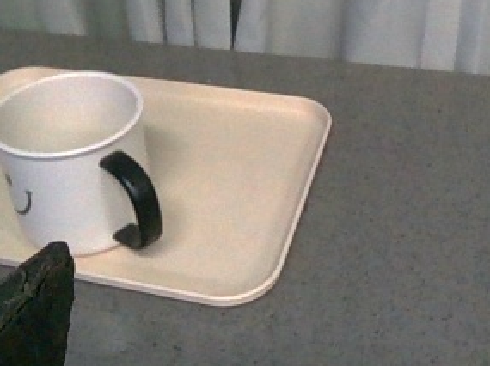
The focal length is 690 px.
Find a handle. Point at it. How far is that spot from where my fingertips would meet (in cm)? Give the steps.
Where the fingertips would meet: pixel (355, 266), depth ≈ 10.0 cm
Handle: pixel (138, 234), depth ≈ 42.2 cm
Forward = object depth - fingertip depth = 42.2 - 10.0 = 32.2 cm
Right of the fingertips ≈ -10.8 cm
Down from the fingertips ≈ 5.2 cm
Straight-line distance = √(forward² + right² + down²) = √(32.2² + (-10.8)² + 5.2²) = 34.4 cm
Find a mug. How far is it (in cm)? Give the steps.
Pixel: (66, 134)
Opposite edges: (57, 75), (86, 253)
Apparent size = √((86 - 57)² + (253 - 75)²) = 180 px
True size ≈ 11.8 cm
Distance from the camera = focal length × true size / apparent size = 690 × 11.8 / 180 = 45.2 cm
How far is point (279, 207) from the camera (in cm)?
47.7
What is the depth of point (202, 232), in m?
0.455
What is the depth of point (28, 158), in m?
0.389
